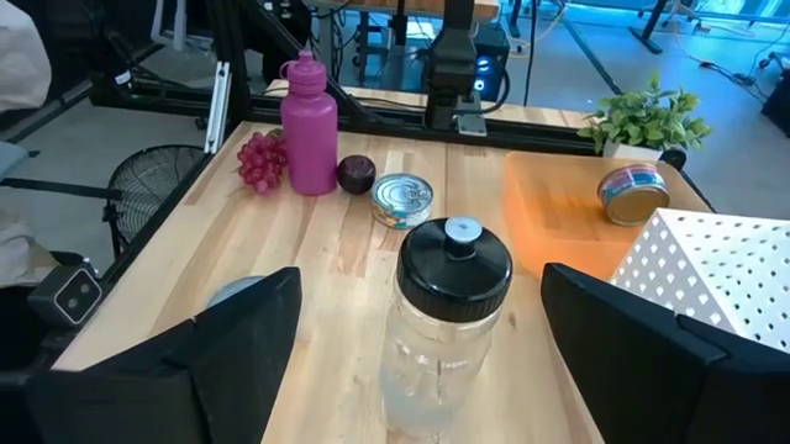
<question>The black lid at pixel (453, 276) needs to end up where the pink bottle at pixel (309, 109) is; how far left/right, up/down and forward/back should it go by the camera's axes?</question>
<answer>Left by 0.138 m, then up by 0.168 m, then forward by 0.286 m</answer>
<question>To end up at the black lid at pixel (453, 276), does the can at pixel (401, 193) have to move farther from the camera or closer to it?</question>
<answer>Closer</answer>
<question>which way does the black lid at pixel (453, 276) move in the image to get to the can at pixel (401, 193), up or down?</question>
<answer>Up</answer>
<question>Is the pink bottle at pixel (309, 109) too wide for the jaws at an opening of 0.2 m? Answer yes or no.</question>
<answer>No</answer>
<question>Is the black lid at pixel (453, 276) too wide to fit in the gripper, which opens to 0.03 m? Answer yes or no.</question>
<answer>Yes</answer>
